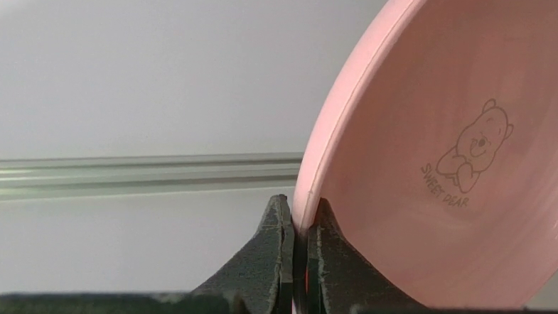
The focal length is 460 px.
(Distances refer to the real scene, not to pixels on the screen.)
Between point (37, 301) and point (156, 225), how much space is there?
479mm

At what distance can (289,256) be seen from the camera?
0.323ft

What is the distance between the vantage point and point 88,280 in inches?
17.37

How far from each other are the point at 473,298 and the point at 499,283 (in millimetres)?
15

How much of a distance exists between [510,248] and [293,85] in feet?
1.106

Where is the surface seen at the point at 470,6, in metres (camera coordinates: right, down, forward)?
(0.060, -0.047, 0.140)

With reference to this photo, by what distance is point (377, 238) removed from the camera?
16.8 centimetres

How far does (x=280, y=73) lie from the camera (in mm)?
491

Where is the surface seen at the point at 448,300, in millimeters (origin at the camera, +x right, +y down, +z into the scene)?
(73, 62, 194)

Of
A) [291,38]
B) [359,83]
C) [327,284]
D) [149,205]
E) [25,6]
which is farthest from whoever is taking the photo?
[149,205]

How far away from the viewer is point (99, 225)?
0.488 metres

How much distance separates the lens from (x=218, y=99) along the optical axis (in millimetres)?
498

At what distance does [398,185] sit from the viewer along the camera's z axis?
16.6cm

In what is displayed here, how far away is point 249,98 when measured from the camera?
0.504 meters

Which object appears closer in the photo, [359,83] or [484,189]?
[359,83]

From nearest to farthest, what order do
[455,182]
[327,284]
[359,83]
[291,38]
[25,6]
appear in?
[327,284] → [359,83] → [455,182] → [25,6] → [291,38]

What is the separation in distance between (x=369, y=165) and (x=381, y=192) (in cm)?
1.5

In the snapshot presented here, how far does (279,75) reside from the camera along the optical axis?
19.43 inches

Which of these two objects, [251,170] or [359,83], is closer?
[359,83]

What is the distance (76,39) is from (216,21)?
0.418ft

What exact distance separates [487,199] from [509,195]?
1.2 centimetres

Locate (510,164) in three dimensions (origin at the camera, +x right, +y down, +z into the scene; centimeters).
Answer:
(9.8, 0.3, 19.0)

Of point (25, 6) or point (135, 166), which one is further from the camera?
point (135, 166)
